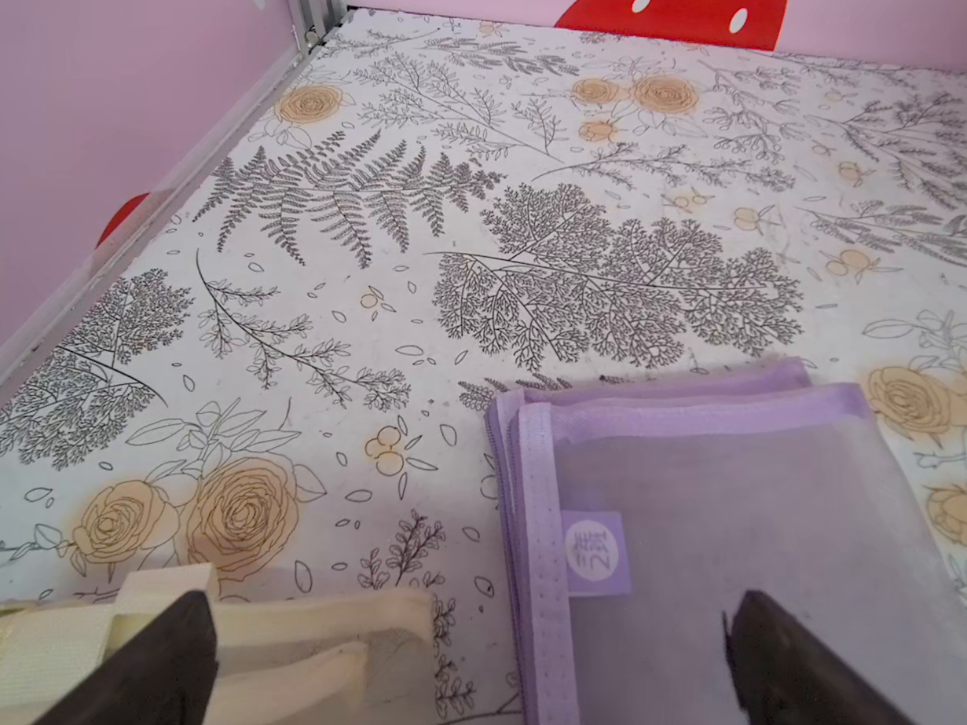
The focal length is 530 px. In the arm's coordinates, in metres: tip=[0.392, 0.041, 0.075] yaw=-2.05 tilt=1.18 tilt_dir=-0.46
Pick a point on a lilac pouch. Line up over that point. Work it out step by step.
Lilac pouch: pixel (720, 496)
Going straight down, the gripper lands at: (493, 675)
Error right in the image ≈ 0.074 m
Error up in the image ≈ 0.045 m
Image right, in the arm's axes = (cos(yaw), sin(yaw)) = (cos(-2.05), sin(-2.05)) = (-0.461, -0.887)
Image up, in the arm's axes = (-sin(yaw), cos(yaw)) = (0.887, -0.461)
Move = error right · image right + error up · image up = 0.074 · (-0.461, -0.887) + 0.045 · (0.887, -0.461) = (0.006, -0.086) m
New position = tip + move = (0.392, 0.041) + (0.006, -0.086) = (0.398, -0.045) m
Length of the move = √(0.006² + (-0.086)²) = 0.086 m
Lined up before the move (within 0.02 m)? 0.086 ≥ 0.02, so no
